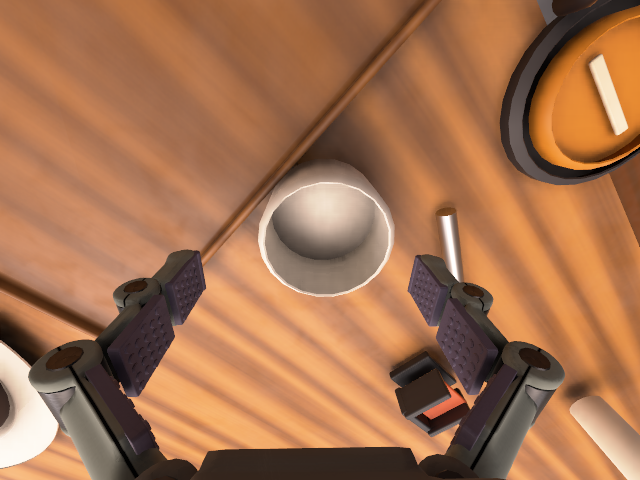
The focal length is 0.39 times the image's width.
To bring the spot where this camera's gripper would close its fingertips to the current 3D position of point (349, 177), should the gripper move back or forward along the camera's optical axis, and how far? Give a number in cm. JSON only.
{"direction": "forward", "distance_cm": 2.3}

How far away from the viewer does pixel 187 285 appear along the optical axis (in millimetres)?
119

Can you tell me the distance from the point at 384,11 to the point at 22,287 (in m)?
0.361

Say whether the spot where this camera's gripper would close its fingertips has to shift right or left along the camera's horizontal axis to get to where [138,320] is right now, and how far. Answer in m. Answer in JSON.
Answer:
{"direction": "left", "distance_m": 0.054}

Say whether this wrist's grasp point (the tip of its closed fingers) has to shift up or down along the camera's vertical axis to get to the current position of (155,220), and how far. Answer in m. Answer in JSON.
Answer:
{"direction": "up", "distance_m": 0.031}

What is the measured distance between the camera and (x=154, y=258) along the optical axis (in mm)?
231

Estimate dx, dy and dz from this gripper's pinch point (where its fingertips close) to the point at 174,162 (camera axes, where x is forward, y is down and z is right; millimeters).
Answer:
(55, -71, -99)

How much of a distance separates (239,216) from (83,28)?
0.457ft

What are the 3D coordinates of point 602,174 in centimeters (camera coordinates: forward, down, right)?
(20.9, -5.1, 21.9)

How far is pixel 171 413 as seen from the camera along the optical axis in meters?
0.338

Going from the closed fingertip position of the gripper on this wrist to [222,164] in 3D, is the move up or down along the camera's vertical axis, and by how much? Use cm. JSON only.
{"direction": "up", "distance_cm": 7.0}

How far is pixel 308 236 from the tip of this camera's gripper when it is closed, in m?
0.097

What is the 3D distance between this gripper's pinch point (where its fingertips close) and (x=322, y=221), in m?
0.095

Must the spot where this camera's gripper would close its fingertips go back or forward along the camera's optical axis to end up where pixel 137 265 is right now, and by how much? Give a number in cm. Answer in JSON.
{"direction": "forward", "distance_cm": 9.5}

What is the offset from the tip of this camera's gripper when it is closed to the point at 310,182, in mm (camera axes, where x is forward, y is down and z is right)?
(20, -50, 0)

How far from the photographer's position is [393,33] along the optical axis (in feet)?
0.525

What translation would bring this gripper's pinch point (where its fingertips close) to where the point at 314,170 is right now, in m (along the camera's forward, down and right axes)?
(0.033, -0.060, 0.002)

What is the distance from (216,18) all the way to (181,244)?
159 mm

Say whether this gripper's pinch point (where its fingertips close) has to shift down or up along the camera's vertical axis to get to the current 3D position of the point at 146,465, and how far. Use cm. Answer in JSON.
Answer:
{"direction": "down", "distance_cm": 3.3}

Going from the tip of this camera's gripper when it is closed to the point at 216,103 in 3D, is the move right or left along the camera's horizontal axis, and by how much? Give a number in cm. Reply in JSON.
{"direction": "left", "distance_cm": 6.2}
